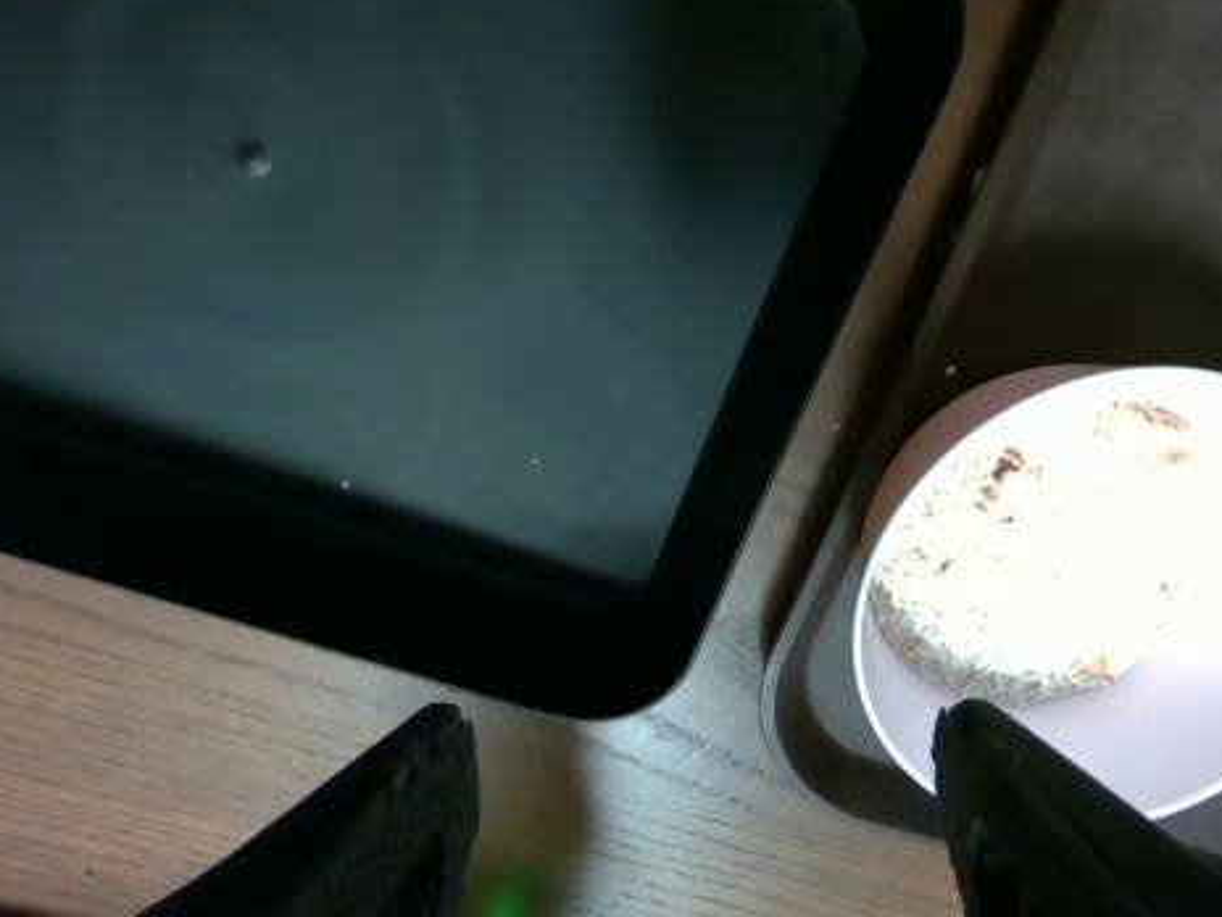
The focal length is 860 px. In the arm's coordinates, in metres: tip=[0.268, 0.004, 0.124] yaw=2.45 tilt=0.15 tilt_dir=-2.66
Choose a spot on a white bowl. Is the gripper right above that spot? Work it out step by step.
White bowl: pixel (1175, 731)
Going straight down, the gripper lands at: (665, 414)
Error right in the image: about 0.136 m
Error up in the image: about -0.080 m
Image right, in the arm's axes = (cos(yaw), sin(yaw)) = (cos(2.45), sin(2.45)) = (-0.770, 0.638)
Image up, in the arm's axes = (-sin(yaw), cos(yaw)) = (-0.638, -0.770)
Move = error right * image right + error up * image up = 0.136 * (-0.770, 0.638) + (-0.080) * (-0.638, -0.770) = (-0.054, 0.148) m
New position = tip + move = (0.268, 0.004) + (-0.054, 0.148) = (0.214, 0.152) m
Length of the move = sqrt((-0.054)^2 + 0.148^2) = 0.158 m
Lined up (within 0.02 m)? 0.158 >= 0.02, so no
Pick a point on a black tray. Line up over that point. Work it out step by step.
Black tray: pixel (362, 254)
Going straight down, the gripper lands at: (665, 414)
Error right in the image: about -0.074 m
Error up in the image: about 0.040 m
Image right, in the arm's axes = (cos(yaw), sin(yaw)) = (cos(2.45), sin(2.45)) = (-0.770, 0.638)
Image up, in the arm's axes = (-sin(yaw), cos(yaw)) = (-0.638, -0.770)
Move = error right * image right + error up * image up = -0.074 * (-0.770, 0.638) + 0.040 * (-0.638, -0.770) = (0.031, -0.078) m
New position = tip + move = (0.268, 0.004) + (0.031, -0.078) = (0.299, -0.074) m
Length of the move = sqrt(0.031^2 + (-0.078)^2) = 0.084 m
Lined up to begin with (within 0.02 m)? 0.084 >= 0.02, so no
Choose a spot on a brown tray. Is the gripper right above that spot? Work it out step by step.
Brown tray: pixel (1094, 230)
Going straight down, the gripper lands at: (665, 414)
Error right in the image: about 0.107 m
Error up in the image: about 0.048 m
Image right, in the arm's axes = (cos(yaw), sin(yaw)) = (cos(2.45), sin(2.45)) = (-0.770, 0.638)
Image up, in the arm's axes = (-sin(yaw), cos(yaw)) = (-0.638, -0.770)
Move = error right * image right + error up * image up = 0.107 * (-0.770, 0.638) + 0.048 * (-0.638, -0.770) = (-0.113, 0.031) m
New position = tip + move = (0.268, 0.004) + (-0.113, 0.031) = (0.155, 0.035) m
Length of the move = sqrt((-0.113)^2 + 0.031^2) = 0.117 m
Lined up (within 0.02 m)? 0.117 >= 0.02, so no
